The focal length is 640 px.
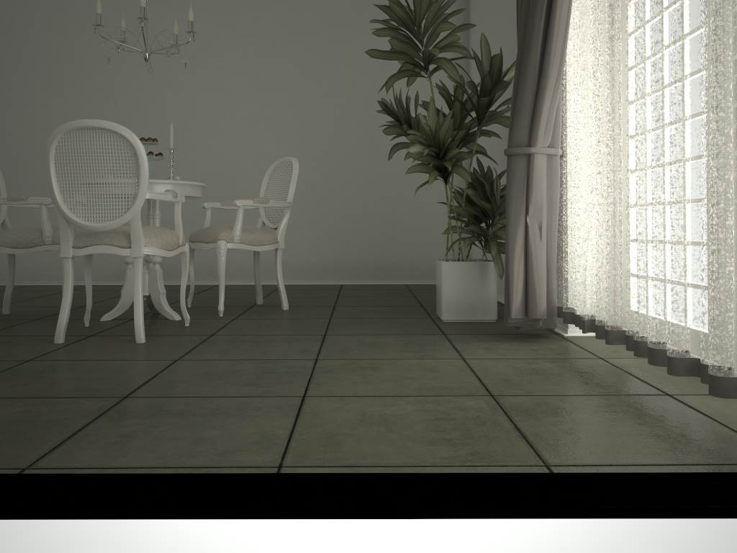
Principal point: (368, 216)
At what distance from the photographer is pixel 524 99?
9.74ft

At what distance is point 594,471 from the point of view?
4.72 feet

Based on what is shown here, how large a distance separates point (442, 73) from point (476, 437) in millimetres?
5062

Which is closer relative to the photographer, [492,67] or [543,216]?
[543,216]

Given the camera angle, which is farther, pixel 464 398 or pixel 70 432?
pixel 464 398

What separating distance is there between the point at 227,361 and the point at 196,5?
4.67m

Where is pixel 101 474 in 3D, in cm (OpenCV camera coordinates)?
(-71, 68, 168)

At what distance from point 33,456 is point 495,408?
126cm

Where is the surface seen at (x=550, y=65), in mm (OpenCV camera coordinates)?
(814, -671, 2835)

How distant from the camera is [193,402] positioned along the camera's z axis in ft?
6.59

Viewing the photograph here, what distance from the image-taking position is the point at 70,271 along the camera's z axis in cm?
310

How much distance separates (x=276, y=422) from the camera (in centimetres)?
181

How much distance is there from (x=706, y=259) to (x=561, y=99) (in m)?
1.52

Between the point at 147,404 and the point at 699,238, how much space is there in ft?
5.83

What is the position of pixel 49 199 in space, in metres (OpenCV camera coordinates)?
(-1.87, -0.10, 3.72)

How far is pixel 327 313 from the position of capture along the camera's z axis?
4.10m

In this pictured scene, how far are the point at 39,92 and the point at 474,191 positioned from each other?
15.5ft

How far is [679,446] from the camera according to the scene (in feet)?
5.27

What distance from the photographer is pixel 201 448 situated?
62.6 inches

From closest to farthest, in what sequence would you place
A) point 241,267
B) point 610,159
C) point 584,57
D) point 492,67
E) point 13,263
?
point 610,159
point 584,57
point 492,67
point 13,263
point 241,267

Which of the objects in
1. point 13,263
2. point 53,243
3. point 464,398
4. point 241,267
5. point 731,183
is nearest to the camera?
point 731,183

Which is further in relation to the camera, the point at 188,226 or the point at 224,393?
the point at 188,226

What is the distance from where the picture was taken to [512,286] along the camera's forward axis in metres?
3.06
